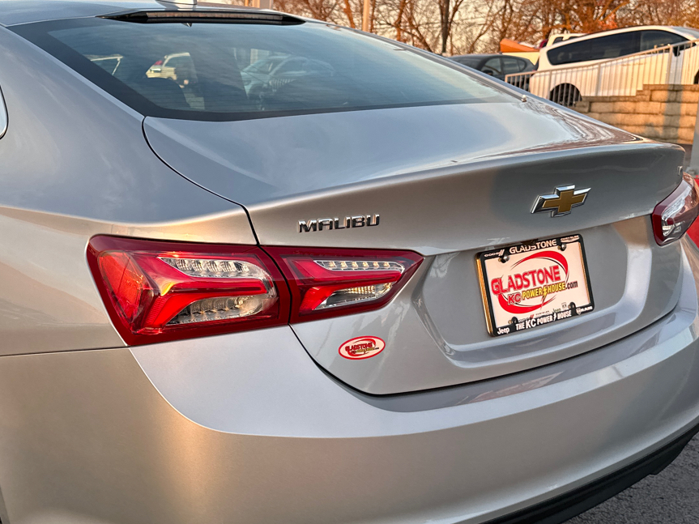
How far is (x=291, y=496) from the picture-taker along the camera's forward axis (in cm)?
175

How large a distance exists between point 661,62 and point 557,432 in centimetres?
1610

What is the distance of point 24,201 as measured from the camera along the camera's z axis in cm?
201

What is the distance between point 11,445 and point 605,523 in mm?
1966

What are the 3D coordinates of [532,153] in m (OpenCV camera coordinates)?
(0.40, -0.24, 2.11)

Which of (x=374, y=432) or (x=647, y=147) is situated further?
(x=647, y=147)

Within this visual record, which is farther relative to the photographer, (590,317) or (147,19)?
(147,19)

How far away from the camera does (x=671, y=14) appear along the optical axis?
135 feet

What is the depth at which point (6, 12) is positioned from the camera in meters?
2.72

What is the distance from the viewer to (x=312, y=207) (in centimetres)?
177

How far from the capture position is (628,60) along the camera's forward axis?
17296mm

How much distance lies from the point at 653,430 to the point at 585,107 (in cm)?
1632

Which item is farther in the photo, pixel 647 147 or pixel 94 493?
pixel 647 147

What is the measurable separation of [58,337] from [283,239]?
20.1 inches

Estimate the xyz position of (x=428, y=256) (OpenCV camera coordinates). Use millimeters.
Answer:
(154, -11, 1889)

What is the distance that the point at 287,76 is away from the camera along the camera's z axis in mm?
2579

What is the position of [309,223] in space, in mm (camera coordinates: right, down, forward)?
(-78, -74, 1767)

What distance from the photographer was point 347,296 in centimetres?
179

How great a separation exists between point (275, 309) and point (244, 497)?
358 mm

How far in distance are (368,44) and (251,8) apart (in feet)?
1.46

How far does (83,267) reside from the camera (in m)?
1.81

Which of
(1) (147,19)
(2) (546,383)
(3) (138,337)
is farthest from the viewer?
(1) (147,19)

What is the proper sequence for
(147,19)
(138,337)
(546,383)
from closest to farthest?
(138,337) < (546,383) < (147,19)
